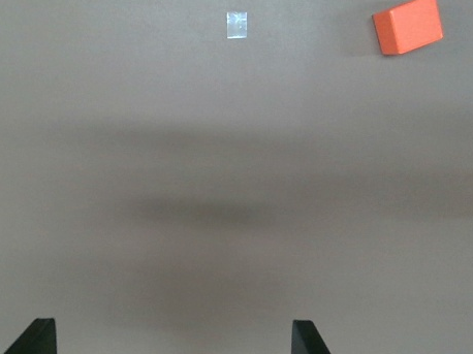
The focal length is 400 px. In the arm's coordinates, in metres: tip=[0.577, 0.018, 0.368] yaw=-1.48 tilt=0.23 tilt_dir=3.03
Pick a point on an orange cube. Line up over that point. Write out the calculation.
Orange cube: at (409, 26)
Going straight down, the gripper lands at: (205, 137)
Gap right in the picture ≈ 0.226 m
Gap up in the picture ≈ 0.131 m
Picture right, in the arm's axes = (cos(yaw), sin(yaw)) = (cos(-1.48), sin(-1.48)) = (0.091, -0.996)
Picture up, in the arm's axes = (-sin(yaw), cos(yaw)) = (0.996, 0.091)
Move = gap right · picture right + gap up · picture up = 0.226 · (0.091, -0.996) + 0.131 · (0.996, 0.091) = (0.151, -0.213) m
New position = tip + move = (0.577, 0.018) + (0.151, -0.213) = (0.728, -0.195) m
Length of the move = √(0.151² + (-0.213)²) = 0.261 m
Lined up before moving (within 0.02 m)? 0.261 ≥ 0.02, so no
